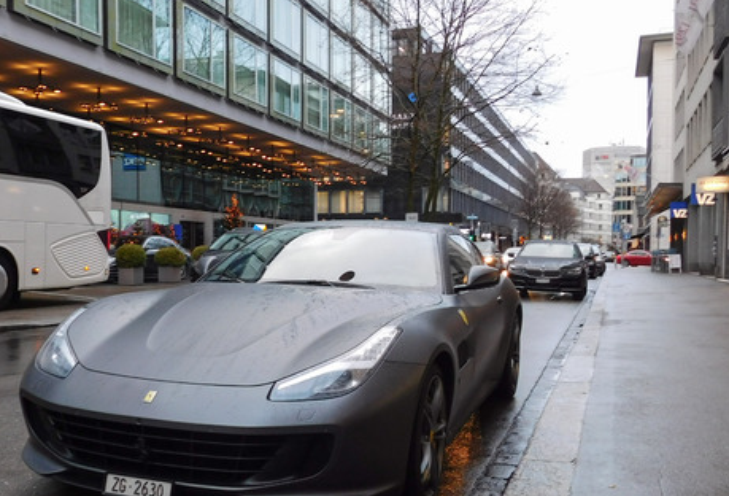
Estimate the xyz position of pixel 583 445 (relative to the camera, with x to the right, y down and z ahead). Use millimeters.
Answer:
(1393, 1257, 4778)

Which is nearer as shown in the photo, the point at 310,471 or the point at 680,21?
the point at 310,471

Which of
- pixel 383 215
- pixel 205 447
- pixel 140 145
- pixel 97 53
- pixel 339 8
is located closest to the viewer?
pixel 205 447

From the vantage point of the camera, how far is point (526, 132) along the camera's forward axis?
985 inches

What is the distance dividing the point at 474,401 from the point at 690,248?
36864 millimetres

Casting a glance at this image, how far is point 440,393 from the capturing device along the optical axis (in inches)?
147

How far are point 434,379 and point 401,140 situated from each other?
2543 centimetres

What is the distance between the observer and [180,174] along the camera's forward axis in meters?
36.0

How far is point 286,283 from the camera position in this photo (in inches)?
173

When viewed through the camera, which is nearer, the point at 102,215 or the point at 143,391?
the point at 143,391

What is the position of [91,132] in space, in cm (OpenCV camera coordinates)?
(-529, -223, 1394)

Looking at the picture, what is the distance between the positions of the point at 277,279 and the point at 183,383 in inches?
60.6

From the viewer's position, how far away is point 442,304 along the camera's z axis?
13.6 ft

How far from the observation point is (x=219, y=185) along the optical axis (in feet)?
132

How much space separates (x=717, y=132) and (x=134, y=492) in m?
29.5

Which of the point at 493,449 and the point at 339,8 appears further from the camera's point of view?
the point at 339,8

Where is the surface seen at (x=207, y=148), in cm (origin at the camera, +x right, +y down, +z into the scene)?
(-795, -501, 3660)

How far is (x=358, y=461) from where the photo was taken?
9.87 ft

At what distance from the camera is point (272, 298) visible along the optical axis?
13.0ft

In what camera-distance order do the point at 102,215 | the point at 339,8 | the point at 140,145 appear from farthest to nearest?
1. the point at 339,8
2. the point at 140,145
3. the point at 102,215

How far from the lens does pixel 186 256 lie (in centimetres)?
2266

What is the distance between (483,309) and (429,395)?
4.73 ft

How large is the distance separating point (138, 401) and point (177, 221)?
33574mm
